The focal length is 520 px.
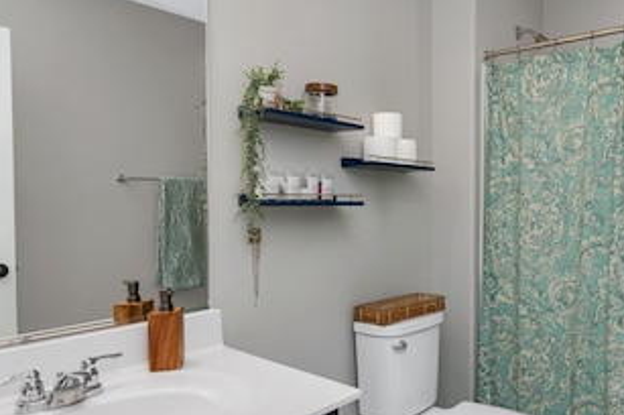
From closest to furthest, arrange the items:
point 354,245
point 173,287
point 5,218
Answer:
point 5,218
point 173,287
point 354,245

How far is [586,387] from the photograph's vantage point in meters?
1.86

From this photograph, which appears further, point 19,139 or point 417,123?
point 417,123

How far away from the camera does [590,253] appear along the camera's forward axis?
184 centimetres

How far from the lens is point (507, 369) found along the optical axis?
6.86 ft

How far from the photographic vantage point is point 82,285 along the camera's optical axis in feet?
4.48

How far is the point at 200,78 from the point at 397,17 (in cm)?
98

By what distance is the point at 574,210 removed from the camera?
190cm

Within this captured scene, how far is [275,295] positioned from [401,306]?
0.50 metres

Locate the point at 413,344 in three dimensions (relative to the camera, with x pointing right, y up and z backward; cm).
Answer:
(40, -52, -191)

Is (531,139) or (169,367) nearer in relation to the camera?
(169,367)

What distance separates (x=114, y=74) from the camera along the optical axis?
1.43m

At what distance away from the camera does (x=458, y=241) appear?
2191mm

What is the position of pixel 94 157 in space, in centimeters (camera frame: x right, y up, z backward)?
(-50, 12, -139)

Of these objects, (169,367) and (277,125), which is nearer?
(169,367)

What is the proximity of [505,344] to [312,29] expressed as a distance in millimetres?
1470

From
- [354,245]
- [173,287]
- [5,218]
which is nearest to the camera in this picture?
[5,218]

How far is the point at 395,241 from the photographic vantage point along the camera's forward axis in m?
2.12

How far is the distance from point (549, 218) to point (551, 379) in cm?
65

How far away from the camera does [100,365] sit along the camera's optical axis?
4.48ft

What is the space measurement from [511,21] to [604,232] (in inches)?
44.4

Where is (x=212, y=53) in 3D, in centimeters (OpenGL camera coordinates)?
(-26, 44, -159)

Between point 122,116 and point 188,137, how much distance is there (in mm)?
171
